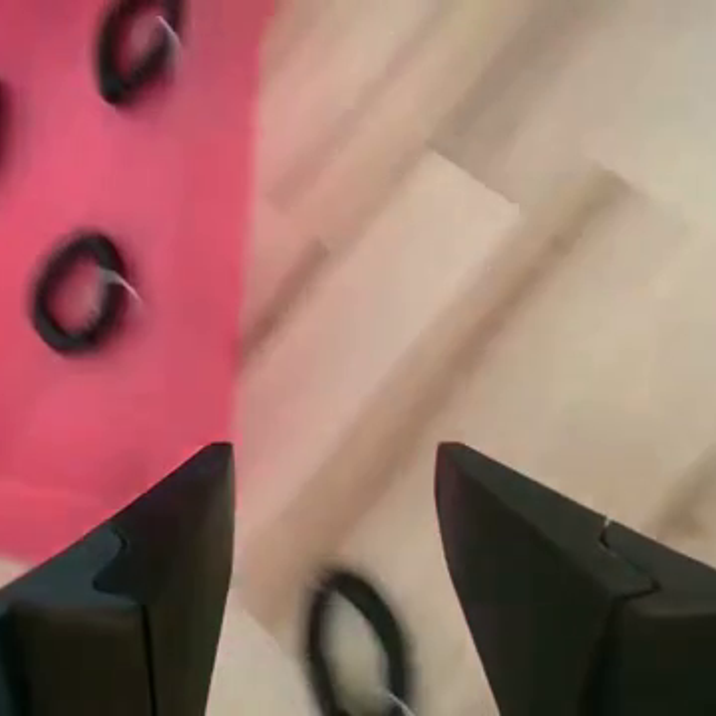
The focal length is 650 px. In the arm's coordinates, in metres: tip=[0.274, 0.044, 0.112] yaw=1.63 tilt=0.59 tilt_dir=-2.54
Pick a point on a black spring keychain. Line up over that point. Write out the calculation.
Black spring keychain: at (122, 80)
Where the gripper would land: (428, 468)
Gap right in the image ≈ -0.120 m
Gap up in the image ≈ 0.165 m
Image right, in the arm's axes = (cos(yaw), sin(yaw)) = (cos(1.63), sin(1.63)) = (-0.059, 0.998)
Image up, in the arm's axes = (-sin(yaw), cos(yaw)) = (-0.998, -0.059)
Move = gap right · image right + gap up · image up = -0.120 · (-0.059, 0.998) + 0.165 · (-0.998, -0.059) = (-0.158, -0.129) m
New position = tip + move = (0.274, 0.044) + (-0.158, -0.129) = (0.116, -0.085) m
Length of the move = √((-0.158)² + (-0.129)²) = 0.204 m
Already lined up (within 0.02 m)? 0.204 ≥ 0.02, so no
